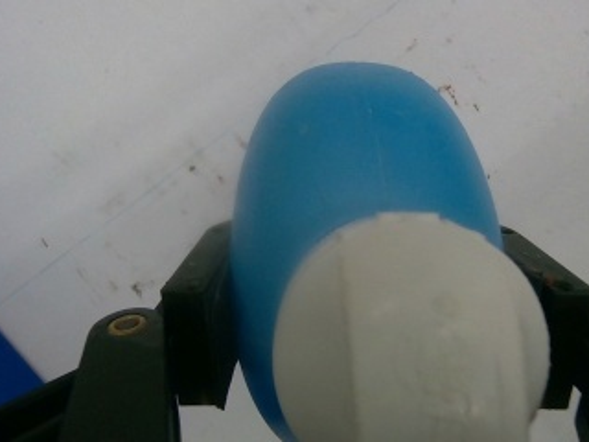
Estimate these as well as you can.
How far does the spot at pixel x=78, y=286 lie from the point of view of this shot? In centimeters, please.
23.6
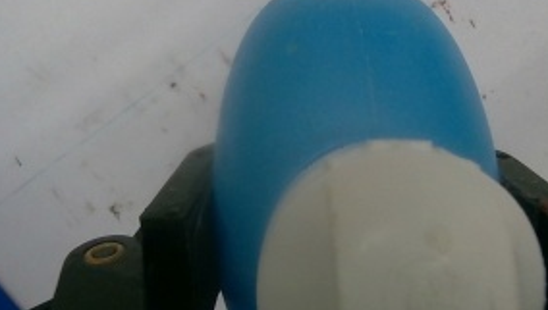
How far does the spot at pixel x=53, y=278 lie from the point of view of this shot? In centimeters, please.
24.3
